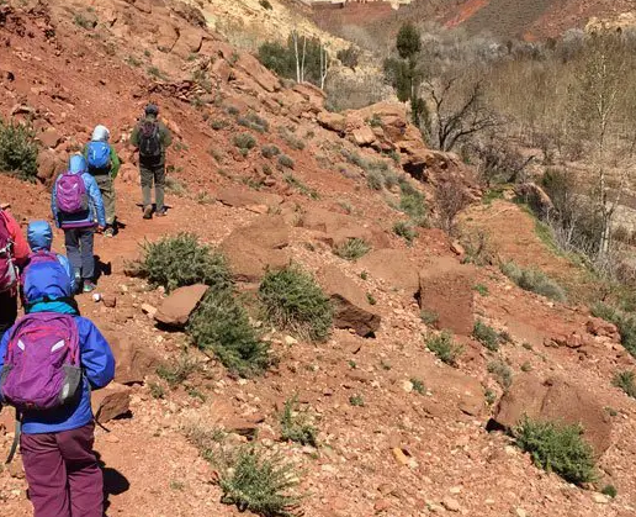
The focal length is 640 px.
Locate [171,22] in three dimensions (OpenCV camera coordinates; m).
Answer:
(-4.41, -7.11, 19.06)

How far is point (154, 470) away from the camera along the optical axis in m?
4.72

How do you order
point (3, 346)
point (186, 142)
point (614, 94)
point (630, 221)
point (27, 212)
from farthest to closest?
point (630, 221) > point (614, 94) > point (186, 142) > point (27, 212) > point (3, 346)

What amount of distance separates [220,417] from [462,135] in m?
27.1

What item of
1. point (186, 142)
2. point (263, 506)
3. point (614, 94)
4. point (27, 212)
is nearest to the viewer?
point (263, 506)

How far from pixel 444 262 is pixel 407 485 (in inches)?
182

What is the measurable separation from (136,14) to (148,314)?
14.3m

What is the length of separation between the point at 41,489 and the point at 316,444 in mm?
2880

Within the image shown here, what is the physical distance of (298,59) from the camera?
33.3 m

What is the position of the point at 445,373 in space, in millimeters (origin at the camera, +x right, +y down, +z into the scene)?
(1563, 1396, 7972)

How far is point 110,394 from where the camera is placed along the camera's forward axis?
502cm

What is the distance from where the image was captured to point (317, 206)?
13.6 metres

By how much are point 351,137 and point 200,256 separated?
1410 centimetres

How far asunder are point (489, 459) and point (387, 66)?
129 feet

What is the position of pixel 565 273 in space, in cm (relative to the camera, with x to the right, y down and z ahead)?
(682, 39, 1781)

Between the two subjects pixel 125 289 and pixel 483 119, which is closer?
pixel 125 289

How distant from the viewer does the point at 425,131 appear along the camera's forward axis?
30.8m

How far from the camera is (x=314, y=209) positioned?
1235 centimetres

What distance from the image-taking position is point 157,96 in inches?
571

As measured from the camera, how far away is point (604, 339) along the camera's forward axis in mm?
11020

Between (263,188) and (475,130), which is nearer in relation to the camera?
(263,188)

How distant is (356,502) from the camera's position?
529 centimetres
